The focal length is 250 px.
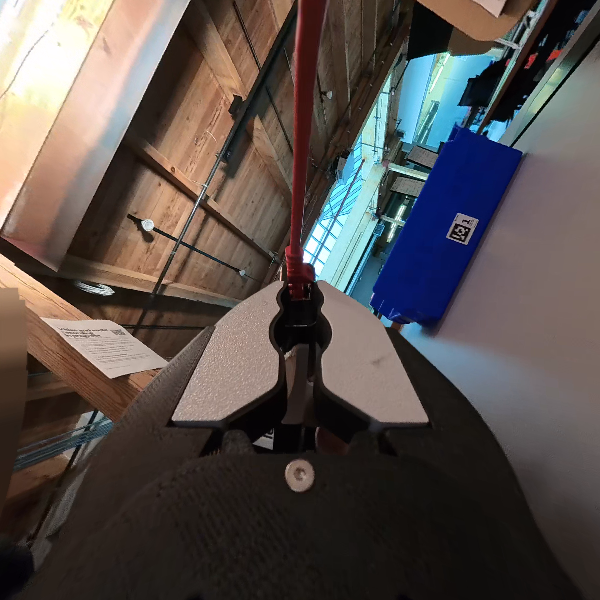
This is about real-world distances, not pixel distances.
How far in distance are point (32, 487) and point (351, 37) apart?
8.366 metres

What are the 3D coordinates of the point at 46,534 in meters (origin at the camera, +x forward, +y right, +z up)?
(3.029, -3.055, -2.822)

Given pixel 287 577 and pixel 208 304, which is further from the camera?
pixel 208 304

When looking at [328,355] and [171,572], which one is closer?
[171,572]

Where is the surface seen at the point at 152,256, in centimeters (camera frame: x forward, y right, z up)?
(312.6, -182.6, 53.7)

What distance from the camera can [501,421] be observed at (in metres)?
0.141

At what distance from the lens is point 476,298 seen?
268mm

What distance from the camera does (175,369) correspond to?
0.077m

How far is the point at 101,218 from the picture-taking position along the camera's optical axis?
7.998ft

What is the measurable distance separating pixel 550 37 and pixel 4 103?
2.786 meters

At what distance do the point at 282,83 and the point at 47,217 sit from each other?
3848mm

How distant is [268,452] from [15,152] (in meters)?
2.155

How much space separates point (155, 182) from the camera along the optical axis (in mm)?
2742

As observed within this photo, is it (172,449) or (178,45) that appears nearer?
(172,449)

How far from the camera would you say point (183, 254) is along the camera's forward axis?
3.551m

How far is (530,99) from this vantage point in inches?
19.15

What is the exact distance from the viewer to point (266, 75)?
2883 millimetres

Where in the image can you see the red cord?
(300, 146)
